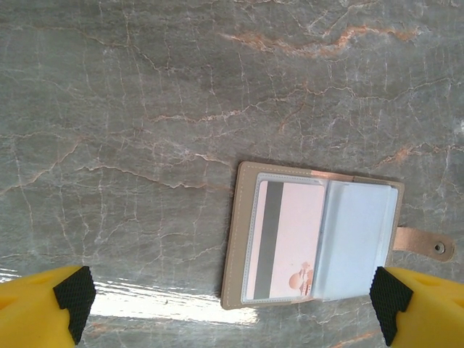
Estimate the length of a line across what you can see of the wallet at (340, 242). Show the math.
Actual size ≈ 10.1 cm
Edge pixels: (334, 299), (349, 176)
Size in pixels = √((349 − 334)² + (299 − 176)²) = 124 px
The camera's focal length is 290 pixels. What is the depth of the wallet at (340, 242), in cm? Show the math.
Distance from the camera = focal length × actual size / size in pixels = 290 × 10.1 / 124 = 23.6 cm
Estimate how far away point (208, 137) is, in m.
0.187
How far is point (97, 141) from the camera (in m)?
0.164
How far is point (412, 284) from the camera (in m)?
0.076
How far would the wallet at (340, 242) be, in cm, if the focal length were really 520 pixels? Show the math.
Distance from the camera = focal length × actual size / size in pixels = 520 × 10.1 / 124 = 42.4 cm
